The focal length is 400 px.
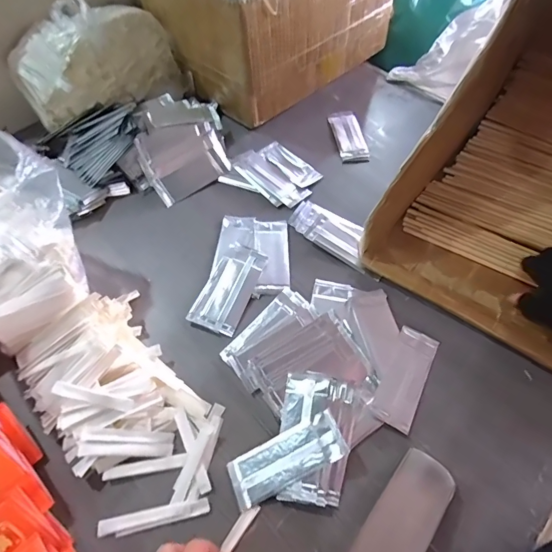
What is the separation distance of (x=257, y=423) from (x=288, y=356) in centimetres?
8.1

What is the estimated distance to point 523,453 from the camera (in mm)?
419

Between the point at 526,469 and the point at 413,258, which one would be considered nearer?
the point at 526,469

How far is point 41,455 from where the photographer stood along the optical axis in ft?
1.473

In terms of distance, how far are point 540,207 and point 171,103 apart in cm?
61.0

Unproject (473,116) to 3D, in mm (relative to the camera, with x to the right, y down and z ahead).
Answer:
(299, -241, 580)

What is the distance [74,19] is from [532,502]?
886 mm

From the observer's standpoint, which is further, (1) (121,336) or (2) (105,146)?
(2) (105,146)

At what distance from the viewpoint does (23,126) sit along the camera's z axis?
78.5 centimetres

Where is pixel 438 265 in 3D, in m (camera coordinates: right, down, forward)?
(0.223, -0.014, 0.534)

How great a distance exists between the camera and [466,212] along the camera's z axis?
57.5 centimetres

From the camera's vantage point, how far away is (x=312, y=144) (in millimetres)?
695

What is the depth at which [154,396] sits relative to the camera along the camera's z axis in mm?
453

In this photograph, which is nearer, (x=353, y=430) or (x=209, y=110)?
(x=353, y=430)

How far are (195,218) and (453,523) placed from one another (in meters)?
0.514

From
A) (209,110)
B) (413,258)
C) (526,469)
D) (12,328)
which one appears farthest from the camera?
(209,110)

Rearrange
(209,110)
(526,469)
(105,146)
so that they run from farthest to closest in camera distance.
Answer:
1. (209,110)
2. (105,146)
3. (526,469)

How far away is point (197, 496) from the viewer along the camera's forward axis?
0.418 metres

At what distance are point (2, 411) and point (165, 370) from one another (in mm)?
169

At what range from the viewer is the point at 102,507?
0.420 meters

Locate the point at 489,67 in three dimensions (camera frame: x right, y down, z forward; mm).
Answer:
(286, -279, 511)

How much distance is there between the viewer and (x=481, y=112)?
22.91 inches

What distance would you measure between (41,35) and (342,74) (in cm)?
52.2
